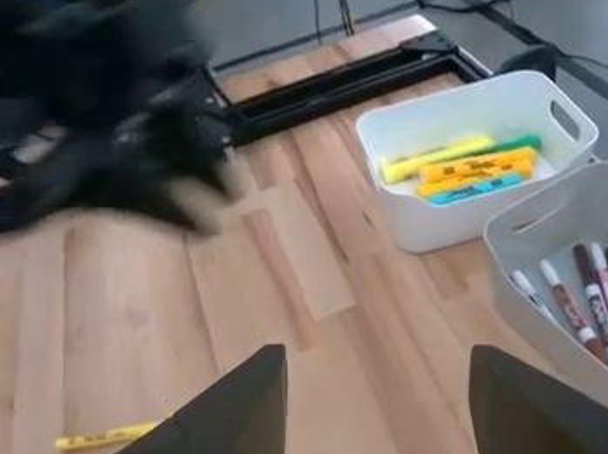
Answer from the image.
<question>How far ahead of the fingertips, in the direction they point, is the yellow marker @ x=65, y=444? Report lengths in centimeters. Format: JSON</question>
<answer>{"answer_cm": 28.2}</answer>
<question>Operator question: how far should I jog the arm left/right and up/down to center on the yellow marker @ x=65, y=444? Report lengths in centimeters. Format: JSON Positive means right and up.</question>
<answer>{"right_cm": -22.6, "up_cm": -23.6}</answer>
